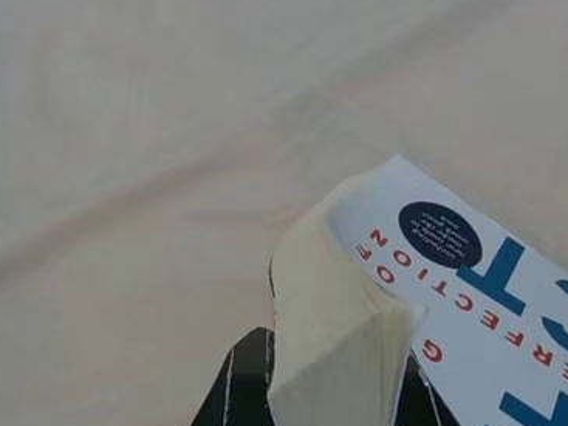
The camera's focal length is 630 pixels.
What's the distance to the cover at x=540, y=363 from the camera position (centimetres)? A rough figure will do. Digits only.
17

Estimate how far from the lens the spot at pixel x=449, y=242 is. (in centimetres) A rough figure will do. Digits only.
19

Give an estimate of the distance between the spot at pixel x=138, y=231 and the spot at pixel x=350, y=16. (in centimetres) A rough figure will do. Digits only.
15

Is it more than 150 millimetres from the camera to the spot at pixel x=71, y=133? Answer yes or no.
Yes

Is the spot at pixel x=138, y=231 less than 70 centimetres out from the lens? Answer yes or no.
Yes

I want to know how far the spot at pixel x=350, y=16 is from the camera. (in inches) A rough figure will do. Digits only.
13

